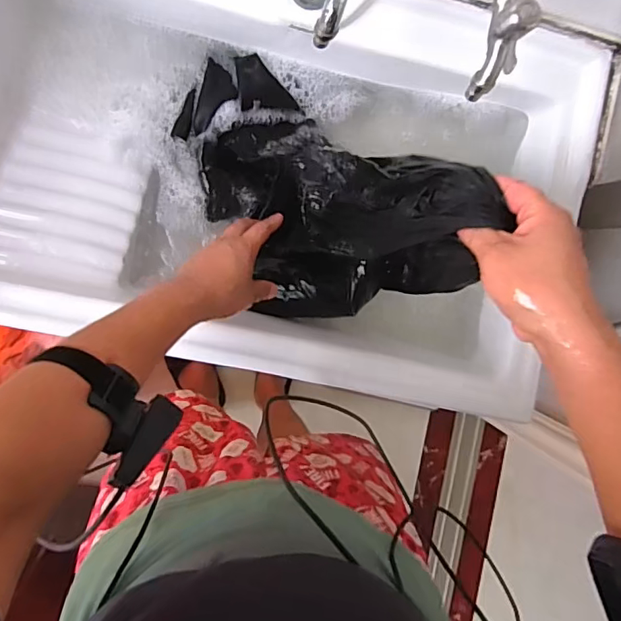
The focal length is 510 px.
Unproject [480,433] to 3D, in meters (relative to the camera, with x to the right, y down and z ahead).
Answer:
(0.500, 0.351, 1.575)

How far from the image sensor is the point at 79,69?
63.7 centimetres

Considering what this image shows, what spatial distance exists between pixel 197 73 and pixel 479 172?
448mm

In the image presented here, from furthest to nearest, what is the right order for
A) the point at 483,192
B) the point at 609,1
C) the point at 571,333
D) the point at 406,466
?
1. the point at 406,466
2. the point at 609,1
3. the point at 483,192
4. the point at 571,333

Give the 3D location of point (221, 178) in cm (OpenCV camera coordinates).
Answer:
(-12.6, -18.7, 69.2)

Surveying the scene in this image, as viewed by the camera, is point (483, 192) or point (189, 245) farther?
point (189, 245)

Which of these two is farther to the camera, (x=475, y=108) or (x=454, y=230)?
(x=475, y=108)

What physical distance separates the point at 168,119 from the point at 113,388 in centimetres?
42.8

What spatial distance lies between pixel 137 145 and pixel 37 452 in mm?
458

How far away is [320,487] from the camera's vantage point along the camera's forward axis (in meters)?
0.656

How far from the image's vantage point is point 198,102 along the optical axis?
66.2cm

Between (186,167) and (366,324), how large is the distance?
33.7 centimetres

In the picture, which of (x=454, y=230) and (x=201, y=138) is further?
(x=201, y=138)

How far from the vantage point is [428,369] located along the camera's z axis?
75.1 cm

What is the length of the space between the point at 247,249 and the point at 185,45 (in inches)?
13.34

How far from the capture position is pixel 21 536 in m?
0.329

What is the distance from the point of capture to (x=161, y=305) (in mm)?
444

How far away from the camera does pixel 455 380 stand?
2.456 feet

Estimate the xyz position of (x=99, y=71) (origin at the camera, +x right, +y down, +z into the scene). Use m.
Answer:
(-0.284, -0.321, 0.639)

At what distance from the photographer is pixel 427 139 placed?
0.725 m

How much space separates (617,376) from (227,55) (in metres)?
0.605

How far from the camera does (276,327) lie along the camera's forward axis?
2.312 ft

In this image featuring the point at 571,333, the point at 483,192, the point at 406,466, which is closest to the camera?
the point at 571,333
